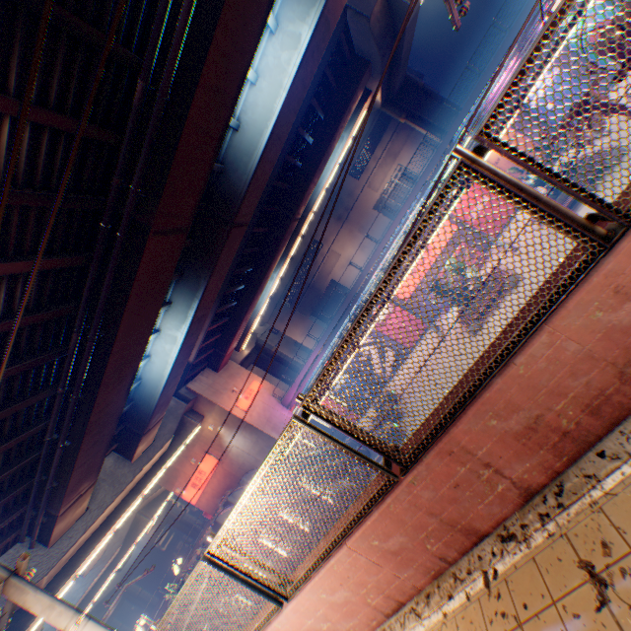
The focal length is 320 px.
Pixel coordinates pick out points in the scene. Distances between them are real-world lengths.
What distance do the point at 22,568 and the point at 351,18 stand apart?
2364 cm

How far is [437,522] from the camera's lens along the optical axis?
3.14 metres

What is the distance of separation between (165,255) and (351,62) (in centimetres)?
1941

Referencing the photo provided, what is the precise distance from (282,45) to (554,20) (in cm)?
1309

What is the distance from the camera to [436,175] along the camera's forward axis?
16.5m

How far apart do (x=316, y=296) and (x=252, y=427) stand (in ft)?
84.6

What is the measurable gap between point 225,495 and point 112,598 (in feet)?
98.4

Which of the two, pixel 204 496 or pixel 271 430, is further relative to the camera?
pixel 204 496

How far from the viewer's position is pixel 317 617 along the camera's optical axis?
3.92 meters

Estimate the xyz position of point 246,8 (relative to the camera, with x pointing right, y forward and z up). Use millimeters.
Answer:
(-1679, 7730, 7525)

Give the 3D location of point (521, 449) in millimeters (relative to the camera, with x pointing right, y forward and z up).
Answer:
(1785, 2740, -1160)

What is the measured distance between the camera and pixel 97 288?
993 centimetres

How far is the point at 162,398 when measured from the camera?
1848cm

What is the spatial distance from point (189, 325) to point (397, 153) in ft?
122

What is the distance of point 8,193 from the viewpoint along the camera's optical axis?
2174 millimetres

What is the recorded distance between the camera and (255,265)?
2623cm

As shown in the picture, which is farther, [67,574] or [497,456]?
[67,574]

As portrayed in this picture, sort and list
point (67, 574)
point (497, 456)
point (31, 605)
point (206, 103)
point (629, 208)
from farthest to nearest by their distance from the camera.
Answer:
point (67, 574)
point (206, 103)
point (31, 605)
point (497, 456)
point (629, 208)

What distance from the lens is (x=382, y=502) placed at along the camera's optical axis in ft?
10.6

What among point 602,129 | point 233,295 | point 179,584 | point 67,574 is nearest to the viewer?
point 602,129

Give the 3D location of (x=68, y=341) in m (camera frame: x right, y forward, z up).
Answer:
(-8.42, 10.76, -0.89)

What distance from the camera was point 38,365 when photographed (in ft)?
32.0

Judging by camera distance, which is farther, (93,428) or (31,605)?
(93,428)
